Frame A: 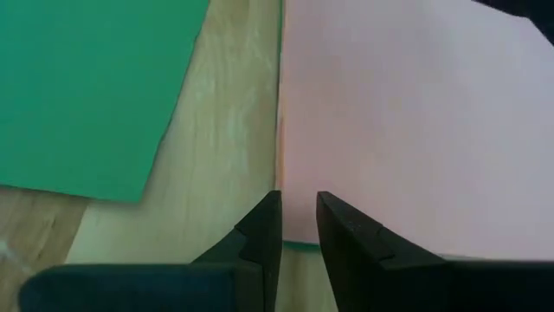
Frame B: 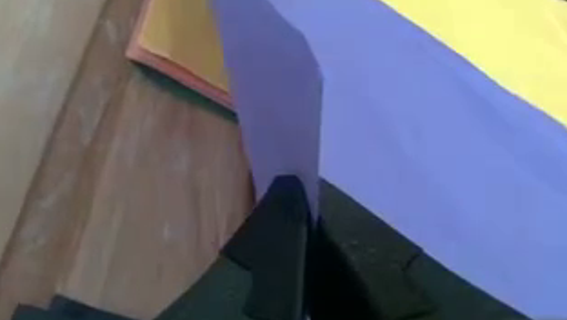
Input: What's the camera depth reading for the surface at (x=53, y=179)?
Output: 167 mm
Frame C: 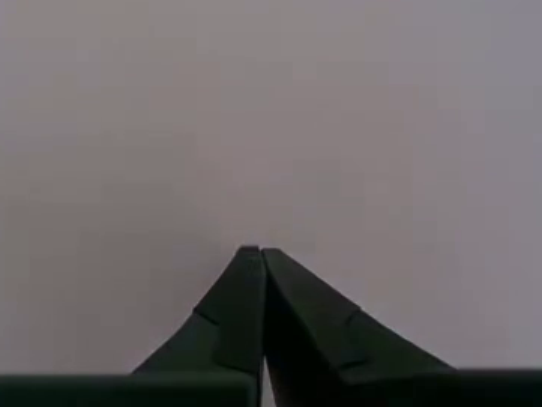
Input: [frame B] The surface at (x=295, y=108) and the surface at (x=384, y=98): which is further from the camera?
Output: the surface at (x=384, y=98)
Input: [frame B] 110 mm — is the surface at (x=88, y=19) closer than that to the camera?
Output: nope
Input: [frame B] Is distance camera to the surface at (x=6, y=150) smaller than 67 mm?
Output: nope
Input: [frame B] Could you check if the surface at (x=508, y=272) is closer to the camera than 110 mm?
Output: nope
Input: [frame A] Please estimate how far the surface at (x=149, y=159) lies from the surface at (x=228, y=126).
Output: 39 mm
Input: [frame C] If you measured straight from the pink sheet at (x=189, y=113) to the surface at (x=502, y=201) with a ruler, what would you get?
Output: 84 mm
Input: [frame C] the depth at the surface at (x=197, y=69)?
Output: 121 mm
